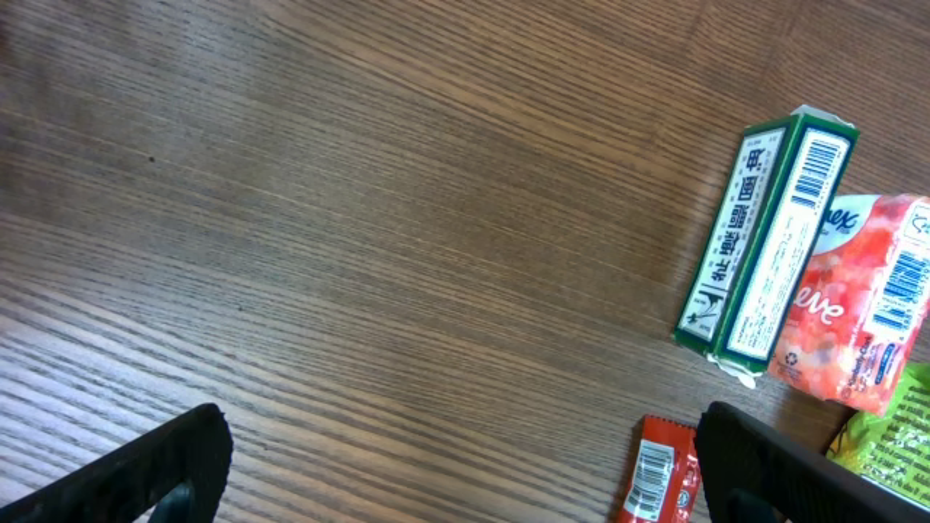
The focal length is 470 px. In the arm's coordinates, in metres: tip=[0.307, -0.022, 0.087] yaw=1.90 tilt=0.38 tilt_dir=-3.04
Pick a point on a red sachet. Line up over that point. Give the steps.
Red sachet: at (666, 474)
Spot straight below the gripper: (441, 323)
Offset right in the picture: about 0.098 m
Offset up in the picture: about -0.066 m
Picture right, in the arm's axes = (cos(yaw), sin(yaw)) = (cos(1.90), sin(1.90)) = (-0.323, 0.946)
Picture up, in the arm's axes = (-sin(yaw), cos(yaw)) = (-0.946, -0.323)
Move = offset right * picture right + offset up * picture up = 0.098 * (-0.323, 0.946) + (-0.066) * (-0.946, -0.323) = (0.031, 0.114) m
Goal = tip + move = (0.307, -0.022) + (0.031, 0.114) = (0.338, 0.092) m
Distance to move = sqrt(0.031^2 + 0.114^2) = 0.118 m
Already lined up (within 0.02 m)? 0.118 >= 0.02, so no
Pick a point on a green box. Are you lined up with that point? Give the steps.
Green box: at (795, 147)
Spot straight below the gripper: (441, 323)
Offset right in the picture: about 0.124 m
Offset up in the picture: about 0.070 m
Picture right, in the arm's axes = (cos(yaw), sin(yaw)) = (cos(1.90), sin(1.90)) = (-0.323, 0.946)
Picture up, in the arm's axes = (-sin(yaw), cos(yaw)) = (-0.946, -0.323)
Move = offset right * picture right + offset up * picture up = 0.124 * (-0.323, 0.946) + 0.070 * (-0.946, -0.323) = (-0.106, 0.095) m
Goal = tip + move = (0.307, -0.022) + (-0.106, 0.095) = (0.201, 0.073) m
Distance to move = sqrt((-0.106)^2 + 0.095^2) = 0.142 m
Lined up (within 0.02 m)? 0.142 >= 0.02, so no
